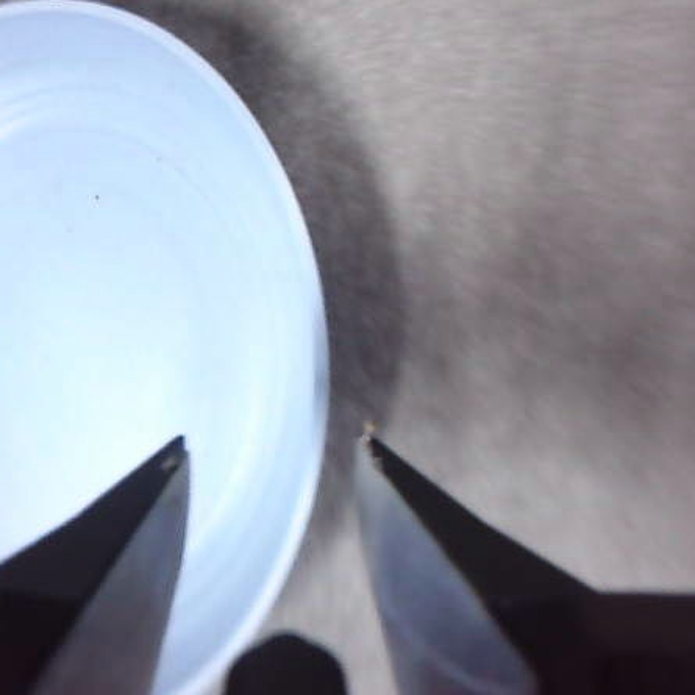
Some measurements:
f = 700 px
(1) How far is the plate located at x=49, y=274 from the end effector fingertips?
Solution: 12.6 centimetres
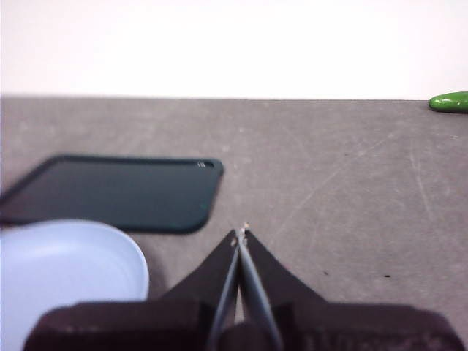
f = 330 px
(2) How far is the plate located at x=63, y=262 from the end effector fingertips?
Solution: 26.6 centimetres
